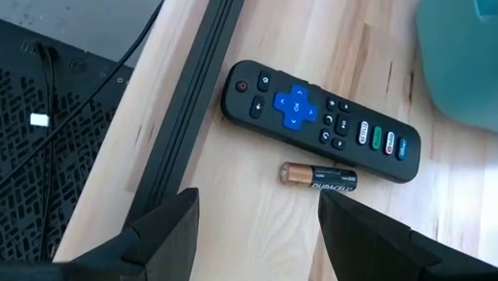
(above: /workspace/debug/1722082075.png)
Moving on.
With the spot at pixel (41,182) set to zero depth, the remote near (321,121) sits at -16 centimeters.
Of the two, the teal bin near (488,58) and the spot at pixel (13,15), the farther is the spot at pixel (13,15).
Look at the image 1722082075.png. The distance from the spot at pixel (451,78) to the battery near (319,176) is 11 centimeters.
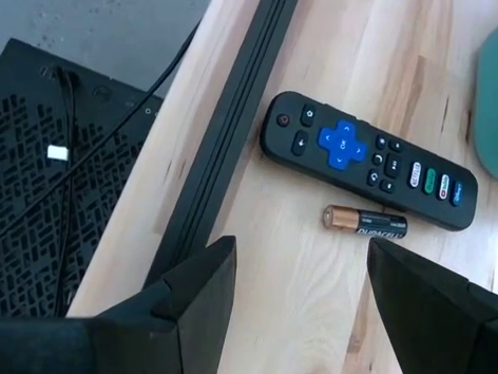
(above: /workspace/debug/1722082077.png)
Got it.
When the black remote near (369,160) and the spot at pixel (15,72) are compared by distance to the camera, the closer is the black remote near (369,160).
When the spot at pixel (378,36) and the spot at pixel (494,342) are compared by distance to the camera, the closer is the spot at pixel (494,342).
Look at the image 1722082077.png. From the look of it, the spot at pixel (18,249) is 37 centimeters from the camera.
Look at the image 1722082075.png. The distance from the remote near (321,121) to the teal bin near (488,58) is 10 centimeters.
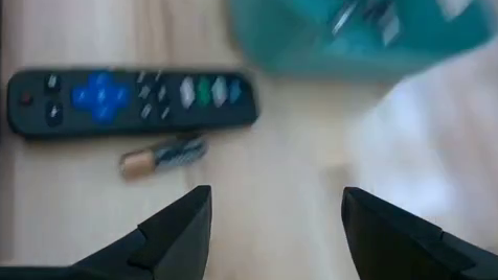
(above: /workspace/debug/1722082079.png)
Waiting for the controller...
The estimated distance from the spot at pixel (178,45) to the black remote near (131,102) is 7 centimeters.
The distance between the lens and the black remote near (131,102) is 19 centimeters.
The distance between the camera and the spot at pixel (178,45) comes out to 24 centimeters.
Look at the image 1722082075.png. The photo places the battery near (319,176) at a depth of 19 centimeters.
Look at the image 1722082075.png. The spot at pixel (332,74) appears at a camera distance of 23 centimeters.
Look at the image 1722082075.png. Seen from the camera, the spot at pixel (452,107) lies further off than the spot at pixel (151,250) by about 16 centimeters.
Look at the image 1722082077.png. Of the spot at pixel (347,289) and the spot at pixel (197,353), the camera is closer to the spot at pixel (197,353).
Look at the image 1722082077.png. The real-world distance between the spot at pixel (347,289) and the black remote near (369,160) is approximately 7 centimeters.
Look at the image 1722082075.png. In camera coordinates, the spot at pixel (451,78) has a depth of 21 centimeters.
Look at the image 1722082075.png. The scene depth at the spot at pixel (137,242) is 6 centimeters.
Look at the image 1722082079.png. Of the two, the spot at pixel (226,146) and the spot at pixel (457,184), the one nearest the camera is the spot at pixel (226,146).
